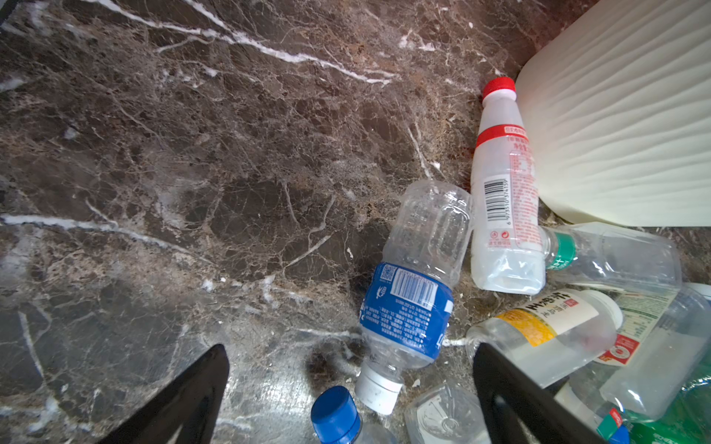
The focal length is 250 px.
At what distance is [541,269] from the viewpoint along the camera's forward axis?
19.9 centimetres

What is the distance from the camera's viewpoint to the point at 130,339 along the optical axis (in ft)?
0.55

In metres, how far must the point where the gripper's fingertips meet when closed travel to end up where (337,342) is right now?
0.13

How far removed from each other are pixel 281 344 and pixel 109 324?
0.372ft

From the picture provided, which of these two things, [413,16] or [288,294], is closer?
[288,294]

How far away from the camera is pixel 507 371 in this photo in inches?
3.06

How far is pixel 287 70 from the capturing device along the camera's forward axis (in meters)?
0.22

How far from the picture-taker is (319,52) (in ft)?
0.77

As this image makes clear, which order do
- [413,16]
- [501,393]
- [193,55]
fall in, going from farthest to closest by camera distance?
1. [413,16]
2. [193,55]
3. [501,393]

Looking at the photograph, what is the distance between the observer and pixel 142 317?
0.17m

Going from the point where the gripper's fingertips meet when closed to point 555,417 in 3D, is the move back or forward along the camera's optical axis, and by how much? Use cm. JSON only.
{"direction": "back", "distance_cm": 3.3}

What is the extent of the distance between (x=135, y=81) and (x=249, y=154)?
92mm

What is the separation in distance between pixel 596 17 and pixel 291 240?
12.94 inches

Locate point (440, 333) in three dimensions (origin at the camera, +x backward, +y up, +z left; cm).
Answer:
(-17.4, -7.7, -6.4)

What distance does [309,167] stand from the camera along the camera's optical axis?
0.724 ft

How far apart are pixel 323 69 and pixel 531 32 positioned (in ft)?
0.96

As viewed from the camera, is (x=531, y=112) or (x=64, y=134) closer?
(x=64, y=134)

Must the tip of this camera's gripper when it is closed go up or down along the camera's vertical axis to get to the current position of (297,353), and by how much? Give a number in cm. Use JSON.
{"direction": "down", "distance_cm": 5.4}

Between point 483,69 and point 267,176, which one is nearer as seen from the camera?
point 267,176

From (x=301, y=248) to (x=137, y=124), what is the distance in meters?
0.15

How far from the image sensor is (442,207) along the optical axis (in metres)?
0.19

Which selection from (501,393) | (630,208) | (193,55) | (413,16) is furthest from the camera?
(413,16)

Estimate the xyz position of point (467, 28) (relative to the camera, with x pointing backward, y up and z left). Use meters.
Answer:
(-0.293, 0.206, -0.139)

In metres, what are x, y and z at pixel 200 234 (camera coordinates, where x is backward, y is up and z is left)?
(-0.187, -0.013, 0.111)

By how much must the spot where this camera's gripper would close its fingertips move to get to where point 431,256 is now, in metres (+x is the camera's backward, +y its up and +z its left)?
(-0.085, 0.022, -0.059)

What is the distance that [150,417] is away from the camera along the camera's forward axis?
6.2 centimetres
